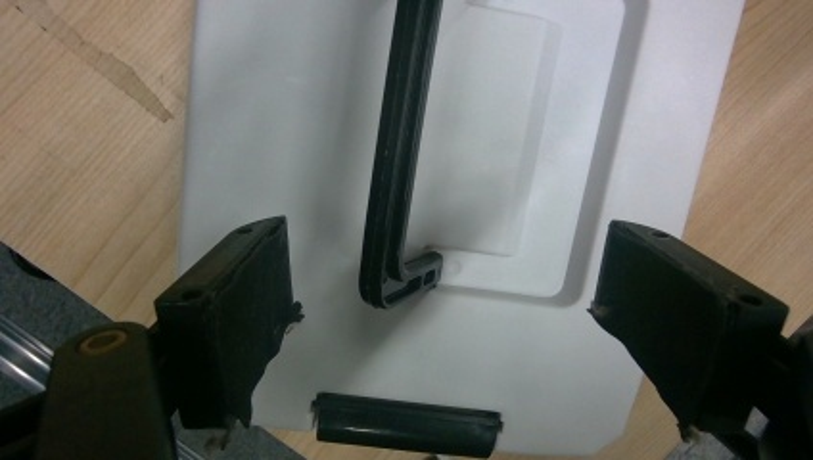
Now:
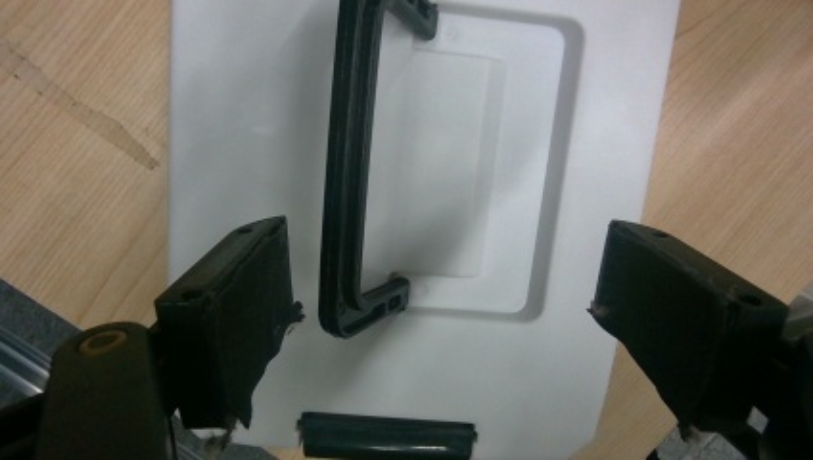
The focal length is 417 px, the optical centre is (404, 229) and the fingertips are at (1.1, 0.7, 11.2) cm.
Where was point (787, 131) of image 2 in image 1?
out of view
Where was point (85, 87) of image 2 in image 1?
[95, 25]
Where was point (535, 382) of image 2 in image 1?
[567, 371]
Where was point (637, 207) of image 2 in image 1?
[687, 191]
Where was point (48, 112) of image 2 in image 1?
[53, 50]
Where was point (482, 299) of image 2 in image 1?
[517, 281]
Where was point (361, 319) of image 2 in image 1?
[398, 290]
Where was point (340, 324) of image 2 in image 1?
[382, 293]
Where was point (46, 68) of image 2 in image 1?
[53, 1]
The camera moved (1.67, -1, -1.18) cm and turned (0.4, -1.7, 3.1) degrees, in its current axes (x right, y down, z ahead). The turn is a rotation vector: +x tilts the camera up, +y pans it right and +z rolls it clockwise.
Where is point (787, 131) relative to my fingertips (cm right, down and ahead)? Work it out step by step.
Same point in image 1: out of view, so can't triangulate
Depth by eye ≈ 18.0 cm
Right of the camera ≈ 16.7 cm
Down from the camera ≈ -4.3 cm
From the fingertips = (right, down, depth) - fingertips = (16.7, -4.3, 18.0) - (1.1, 0.7, 11.2) = (15.6, -5.0, 6.8) cm
Would closing now pinch that exact spot? no
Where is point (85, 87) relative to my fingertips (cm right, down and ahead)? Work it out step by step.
Same point in image 1: (95, 25)
Lens distortion: small
Corrected for the turn = (95, 25) rotated by (-0.4, 1.7, -3.1) degrees = (105, 49)
Parallax in y = 49 - 87 = -38 px
Pixels from centre = 49 - 229 = -180 px
Depth = (focal length · move down - pixels from centre · move ahead) / parallax = (417 · (-1) - (-180) · (-1.18)) / (-38) = (-417 - 212.4) / (-38) = -629.4 / (-38) = 16.6 cm
Right of the camera ≈ -12.9 cm
Down from the camera ≈ -5.7 cm
From the fingertips = (right, down, depth) - fingertips = (-12.9, -5.7, 16.6) - (1.1, 0.7, 11.2) = (-14.0, -6.4, 5.4) cm
Would closing now pinch that exact spot? no
